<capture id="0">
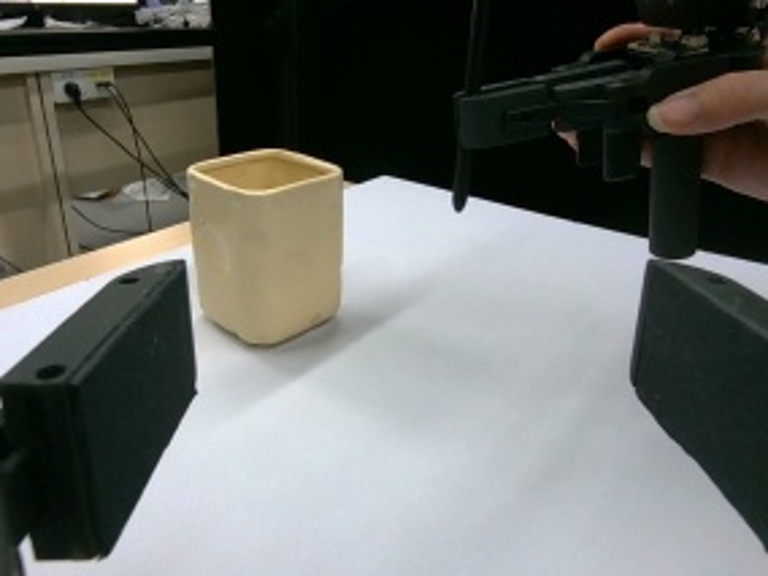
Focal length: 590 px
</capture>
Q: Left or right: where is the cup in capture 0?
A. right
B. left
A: B. left
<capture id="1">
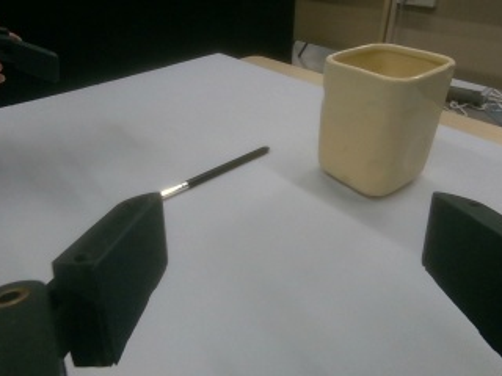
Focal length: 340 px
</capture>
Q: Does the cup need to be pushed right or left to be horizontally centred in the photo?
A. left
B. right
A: A. left
